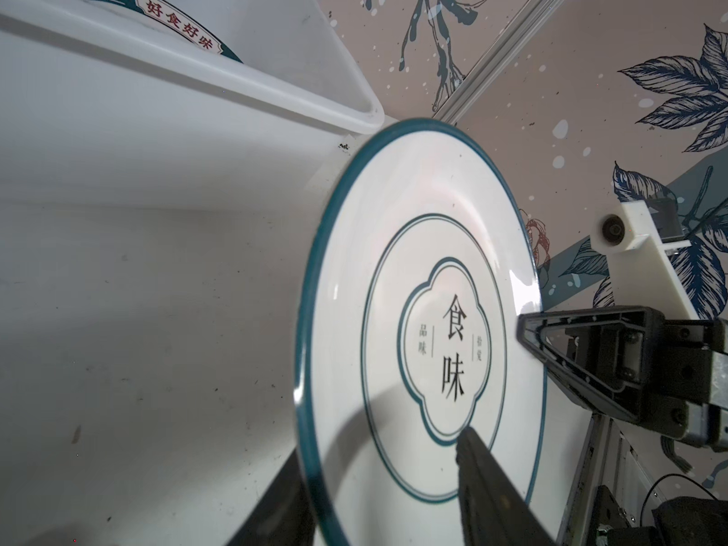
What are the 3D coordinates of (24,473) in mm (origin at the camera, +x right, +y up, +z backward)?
(-157, -87, -159)

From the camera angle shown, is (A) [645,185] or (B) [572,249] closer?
(A) [645,185]

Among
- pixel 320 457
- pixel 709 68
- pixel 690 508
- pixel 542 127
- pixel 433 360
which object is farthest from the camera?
pixel 542 127

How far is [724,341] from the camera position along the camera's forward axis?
0.149m

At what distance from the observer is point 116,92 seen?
0.525ft

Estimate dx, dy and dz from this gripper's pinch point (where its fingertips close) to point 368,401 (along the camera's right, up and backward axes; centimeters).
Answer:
(-0.5, 1.0, -0.6)

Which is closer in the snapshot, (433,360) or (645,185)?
(433,360)

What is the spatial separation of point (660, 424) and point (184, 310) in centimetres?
30.7

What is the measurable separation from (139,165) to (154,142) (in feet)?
0.073

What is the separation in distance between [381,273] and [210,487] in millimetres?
172

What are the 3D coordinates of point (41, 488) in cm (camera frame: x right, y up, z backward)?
(-15.0, -9.4, -15.9)

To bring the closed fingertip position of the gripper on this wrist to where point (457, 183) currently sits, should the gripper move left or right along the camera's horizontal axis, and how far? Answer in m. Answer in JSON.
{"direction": "right", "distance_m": 0.039}

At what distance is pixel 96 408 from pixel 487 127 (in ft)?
2.610

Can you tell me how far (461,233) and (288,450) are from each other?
0.187m

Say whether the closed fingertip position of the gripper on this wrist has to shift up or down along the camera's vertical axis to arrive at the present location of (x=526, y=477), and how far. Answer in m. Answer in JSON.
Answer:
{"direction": "down", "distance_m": 0.064}

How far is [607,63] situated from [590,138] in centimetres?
12.4

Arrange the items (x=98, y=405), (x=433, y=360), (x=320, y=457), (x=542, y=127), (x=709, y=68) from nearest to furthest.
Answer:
1. (x=320, y=457)
2. (x=433, y=360)
3. (x=98, y=405)
4. (x=709, y=68)
5. (x=542, y=127)

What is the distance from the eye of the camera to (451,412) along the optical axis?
139 mm

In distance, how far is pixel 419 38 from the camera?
58.0 centimetres

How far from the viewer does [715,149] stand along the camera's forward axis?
43.9 cm

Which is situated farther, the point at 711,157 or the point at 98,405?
the point at 711,157

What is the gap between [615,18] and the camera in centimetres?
51.5

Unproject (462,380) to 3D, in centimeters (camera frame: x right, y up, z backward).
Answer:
(4.8, -4.9, -14.7)

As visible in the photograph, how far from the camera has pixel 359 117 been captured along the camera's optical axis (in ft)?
0.753

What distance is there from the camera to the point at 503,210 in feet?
0.571

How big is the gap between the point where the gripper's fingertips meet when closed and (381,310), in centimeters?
4.0

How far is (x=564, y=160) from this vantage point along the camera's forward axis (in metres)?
0.596
